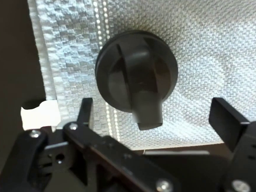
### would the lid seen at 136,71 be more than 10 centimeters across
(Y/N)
N.

